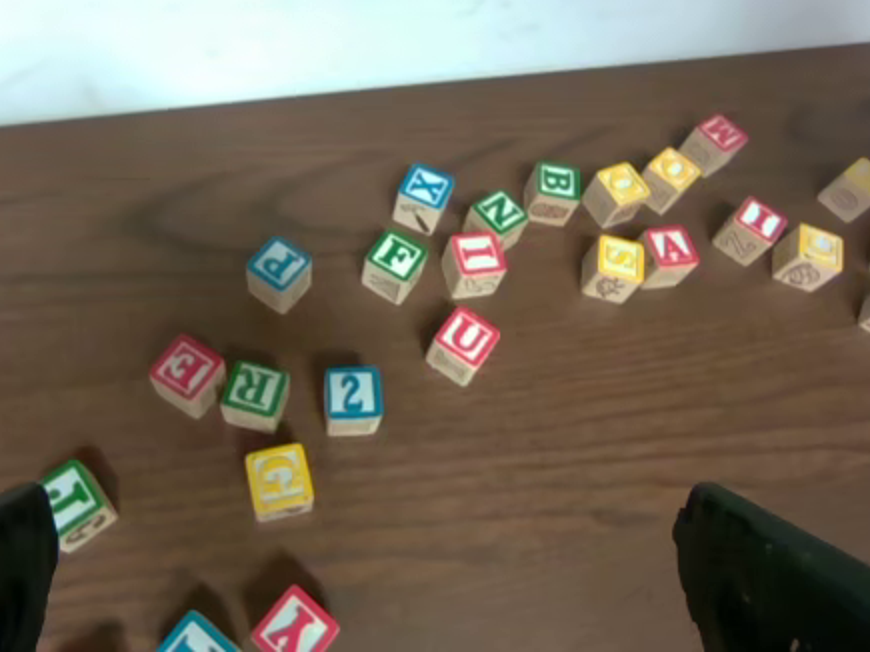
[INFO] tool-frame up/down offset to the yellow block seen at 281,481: Down 6 inches.
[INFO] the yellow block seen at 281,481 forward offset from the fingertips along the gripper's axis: 7 inches.
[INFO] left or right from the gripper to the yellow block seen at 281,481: Left.
